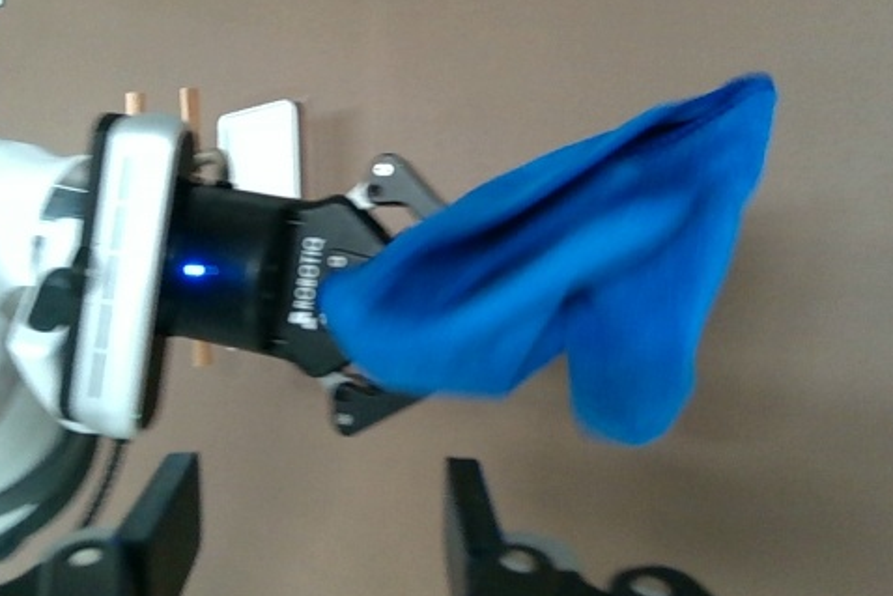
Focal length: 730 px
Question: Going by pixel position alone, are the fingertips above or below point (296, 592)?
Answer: above

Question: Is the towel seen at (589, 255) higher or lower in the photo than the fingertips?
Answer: higher

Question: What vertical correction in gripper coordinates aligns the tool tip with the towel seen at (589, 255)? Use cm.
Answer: 5.2 centimeters up

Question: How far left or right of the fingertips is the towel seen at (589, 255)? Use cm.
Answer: 6.4 centimeters to the right

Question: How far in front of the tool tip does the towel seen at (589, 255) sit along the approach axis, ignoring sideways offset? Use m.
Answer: 0.020 meters

